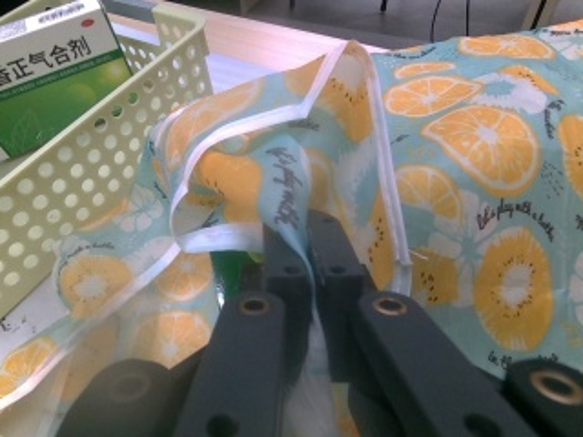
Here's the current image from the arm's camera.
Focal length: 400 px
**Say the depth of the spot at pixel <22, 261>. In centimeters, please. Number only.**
23.8

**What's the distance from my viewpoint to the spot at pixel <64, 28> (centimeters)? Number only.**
31.4

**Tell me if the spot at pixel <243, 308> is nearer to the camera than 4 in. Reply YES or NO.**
YES

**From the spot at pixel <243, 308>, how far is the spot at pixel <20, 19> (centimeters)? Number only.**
42.1

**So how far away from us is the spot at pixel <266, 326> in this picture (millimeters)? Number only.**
65

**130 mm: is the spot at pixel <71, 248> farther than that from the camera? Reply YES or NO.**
YES

